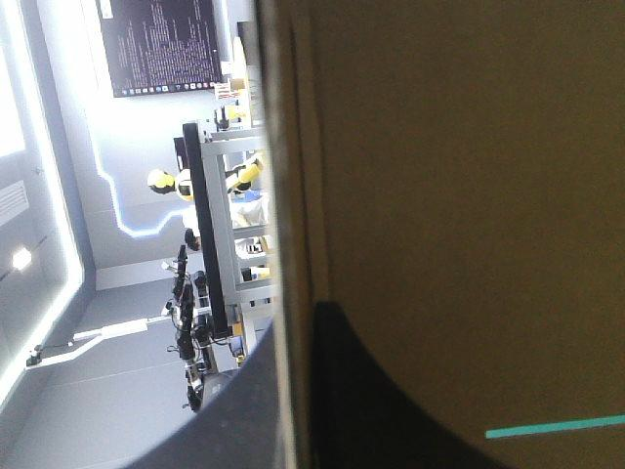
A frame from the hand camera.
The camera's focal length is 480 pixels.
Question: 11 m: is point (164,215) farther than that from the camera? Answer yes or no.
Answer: No.

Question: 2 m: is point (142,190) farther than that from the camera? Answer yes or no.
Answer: Yes.

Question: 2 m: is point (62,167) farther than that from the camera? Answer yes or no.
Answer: Yes.

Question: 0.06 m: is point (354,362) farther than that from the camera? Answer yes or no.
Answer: Yes.

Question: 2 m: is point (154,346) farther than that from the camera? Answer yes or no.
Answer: Yes.

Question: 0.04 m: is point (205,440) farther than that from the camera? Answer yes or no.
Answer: Yes.

